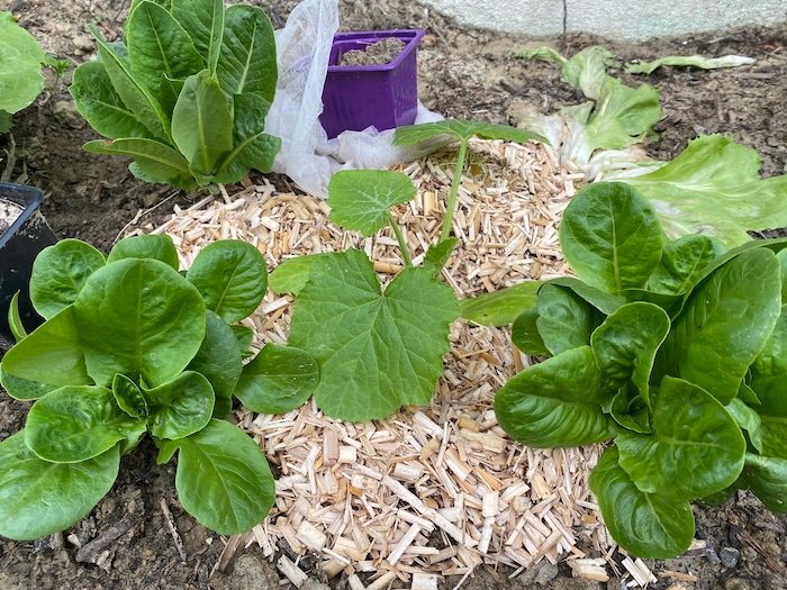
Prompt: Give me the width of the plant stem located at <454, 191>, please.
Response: 0.006 m.

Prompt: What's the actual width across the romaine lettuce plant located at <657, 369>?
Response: 0.259 m.

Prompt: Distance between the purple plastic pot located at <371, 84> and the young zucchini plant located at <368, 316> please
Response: 0.276 m.

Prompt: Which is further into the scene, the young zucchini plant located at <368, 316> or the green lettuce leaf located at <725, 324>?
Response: The young zucchini plant.

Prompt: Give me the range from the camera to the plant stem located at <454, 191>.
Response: 0.807 m.

